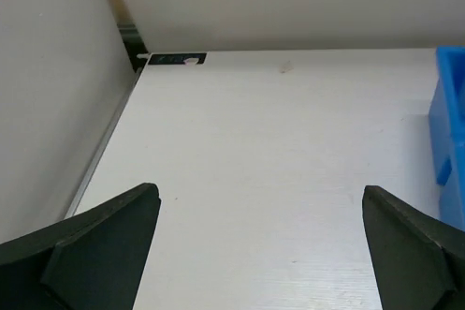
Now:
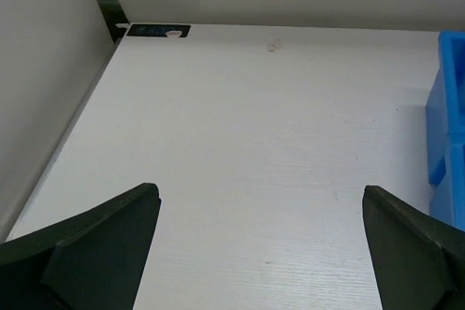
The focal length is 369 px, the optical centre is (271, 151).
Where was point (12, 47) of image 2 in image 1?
[52, 78]
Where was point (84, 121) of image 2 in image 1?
[114, 143]
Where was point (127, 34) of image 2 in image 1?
[148, 63]
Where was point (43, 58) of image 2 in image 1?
[76, 87]
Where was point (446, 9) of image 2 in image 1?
[440, 27]
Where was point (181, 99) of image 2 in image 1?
[203, 119]
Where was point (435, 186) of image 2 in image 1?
[442, 184]
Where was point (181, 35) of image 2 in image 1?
[198, 61]
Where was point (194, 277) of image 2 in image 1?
[227, 278]
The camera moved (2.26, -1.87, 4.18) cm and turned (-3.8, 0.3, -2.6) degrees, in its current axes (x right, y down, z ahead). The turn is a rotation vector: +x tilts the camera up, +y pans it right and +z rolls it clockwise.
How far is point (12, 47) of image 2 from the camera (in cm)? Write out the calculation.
Match in image 1: (52, 78)
Lens distortion: small
With the camera's turn undone = (52, 78) rotated by (3.8, -0.3, 2.6) degrees = (50, 42)
Shift in x = 50 - 12 = 38 px
Pixels from centre = 50 - 271 = -221 px
Depth = (focal length · move right - pixels from centre · move ahead) / shift = (369 · 2.26 - (-221) · 4.18) / 38 = (833.94 - (-923.78)) / 38 = 1757.72 / 38 = 46.3 cm
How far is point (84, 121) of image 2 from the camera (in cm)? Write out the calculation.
Match in image 1: (114, 143)
Lens distortion: small
With the camera's turn undone = (114, 143) rotated by (3.8, -0.3, 2.6) degrees = (112, 111)
Shift in x = 112 - 84 = 28 px
Pixels from centre = 112 - 271 = -159 px
Depth = (focal length · move right - pixels from centre · move ahead) / shift = (369 · 2.26 - (-159) · 4.18) / 28 = (833.94 - (-664.62)) / 28 = 1498.56 / 28 = 53.5 cm
